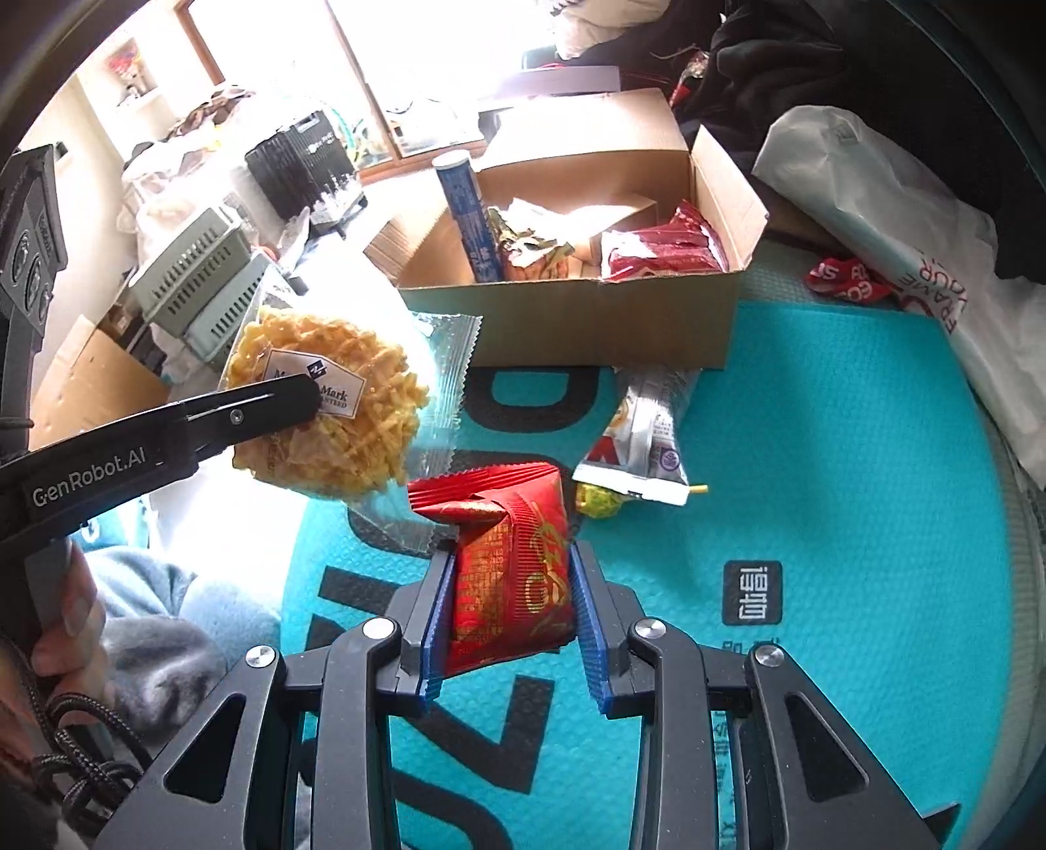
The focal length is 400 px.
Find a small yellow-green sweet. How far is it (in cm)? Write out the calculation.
Pixel: (599, 501)
Edges: (575, 496), (618, 510)
Apparent span = sqrt((618 - 575)**2 + (510 - 496)**2) = 45 px
True span ~ 2.6 cm
Distance from the camera = focal length * true span / apparent span = 400 * 2.6 / 45 = 23.1 cm
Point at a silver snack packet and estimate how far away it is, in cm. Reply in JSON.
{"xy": [644, 432], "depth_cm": 20.8}
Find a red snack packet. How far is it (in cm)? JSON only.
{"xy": [510, 563], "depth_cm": 9.4}
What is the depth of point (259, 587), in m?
0.267
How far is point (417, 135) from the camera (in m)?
1.945
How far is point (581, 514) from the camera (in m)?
0.238
